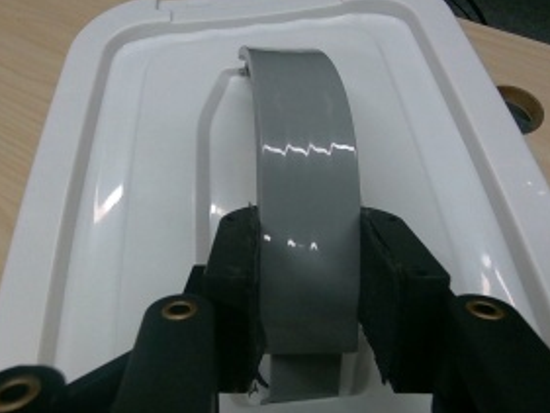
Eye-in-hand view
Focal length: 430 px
Query: Point (531, 8) or point (30, 49), which one's closer?
[A] point (531, 8) [B] point (30, 49)
Result: B
Query: Please report the distance between the lens and point (549, 18).
[A] 36 cm [B] 67 cm [C] 124 cm
Result: C
Query: Work out whether point (42, 61) or point (504, 26) is the more distant one.
[A] point (504, 26) [B] point (42, 61)
Result: A
Query: From the camera's viewpoint, is point (547, 6) closer in than point (549, 143)?
[A] Yes [B] No
Result: B
Query: What's the as-the-crow-flies distance from point (547, 6) to point (549, 143)?
[A] 79 cm [B] 196 cm [C] 309 cm [D] 124 cm
Result: D
Query: How far does point (42, 61) sit from point (549, 18)?
[A] 590 cm [B] 139 cm [C] 286 cm [D] 67 cm
Result: B
